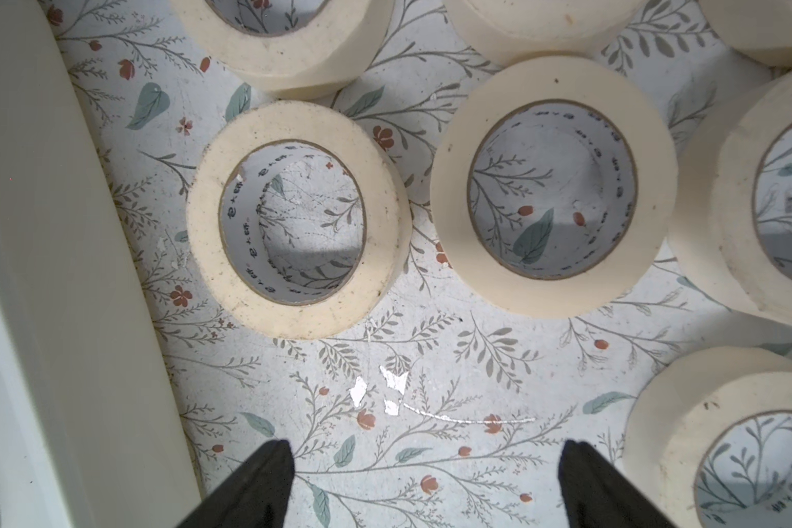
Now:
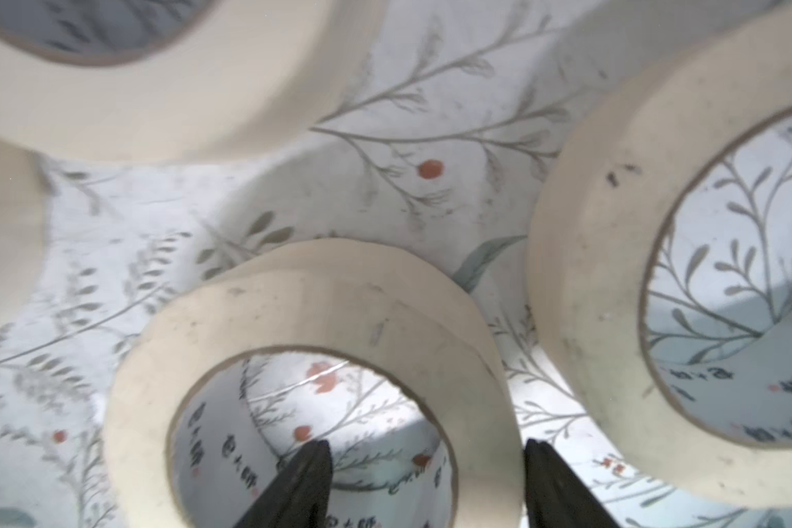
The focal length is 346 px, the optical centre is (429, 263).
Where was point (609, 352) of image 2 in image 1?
[678, 481]
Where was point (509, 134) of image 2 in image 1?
[647, 345]
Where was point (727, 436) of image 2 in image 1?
out of view
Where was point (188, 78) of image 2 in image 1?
[551, 292]
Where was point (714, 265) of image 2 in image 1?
[731, 457]
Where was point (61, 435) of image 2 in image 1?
[323, 391]
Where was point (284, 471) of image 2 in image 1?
on the gripper
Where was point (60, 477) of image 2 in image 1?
[305, 414]
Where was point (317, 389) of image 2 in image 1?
[486, 429]
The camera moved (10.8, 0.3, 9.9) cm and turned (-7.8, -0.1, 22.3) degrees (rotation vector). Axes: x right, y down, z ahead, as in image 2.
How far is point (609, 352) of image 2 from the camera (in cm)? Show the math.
Same point in image 1: (678, 481)
Lens distortion: small, but non-square pixels can throw off triangulation
Depth ≈ 8.7 cm
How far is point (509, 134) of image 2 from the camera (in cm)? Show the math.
Same point in image 1: (647, 345)
Lens distortion: small, but non-square pixels can throw off triangulation
Depth ≈ 10.9 cm
